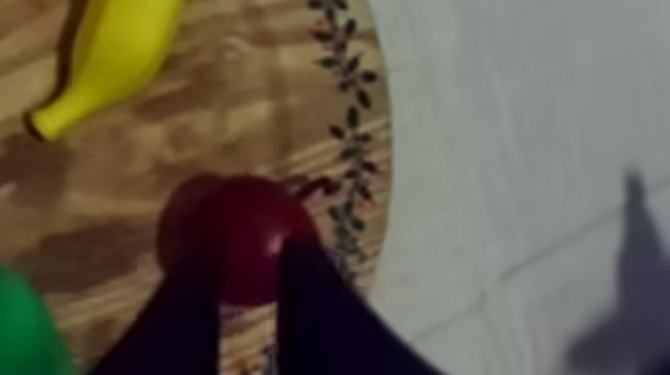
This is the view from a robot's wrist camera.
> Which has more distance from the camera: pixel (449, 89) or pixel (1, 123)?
Pixel (449, 89).
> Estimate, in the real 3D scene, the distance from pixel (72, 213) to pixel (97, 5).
81 mm
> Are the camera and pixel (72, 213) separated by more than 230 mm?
yes
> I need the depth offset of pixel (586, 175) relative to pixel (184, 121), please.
Approximately 138 mm.
